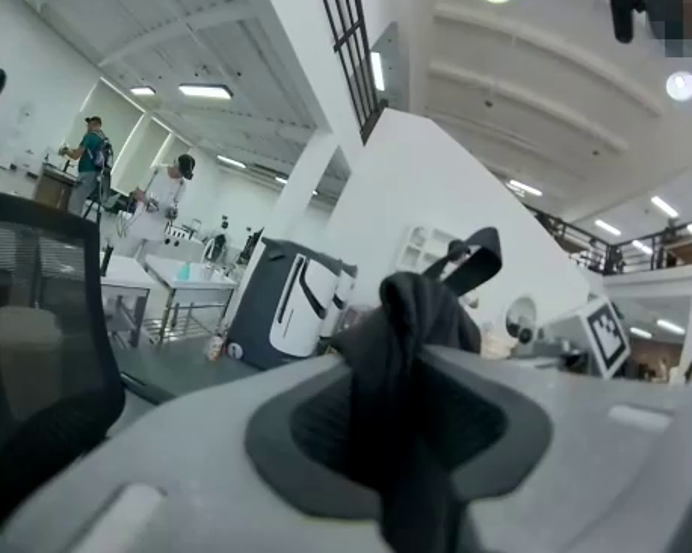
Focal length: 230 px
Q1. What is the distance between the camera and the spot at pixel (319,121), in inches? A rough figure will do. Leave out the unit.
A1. 87

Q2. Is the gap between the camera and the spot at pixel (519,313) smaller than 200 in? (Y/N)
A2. Y.

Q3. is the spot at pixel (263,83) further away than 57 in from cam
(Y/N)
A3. Y.

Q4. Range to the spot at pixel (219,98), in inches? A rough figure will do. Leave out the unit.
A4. 117

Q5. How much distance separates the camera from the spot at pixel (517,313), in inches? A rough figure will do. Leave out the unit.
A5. 104

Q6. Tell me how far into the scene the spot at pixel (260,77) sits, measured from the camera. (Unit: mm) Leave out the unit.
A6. 2108

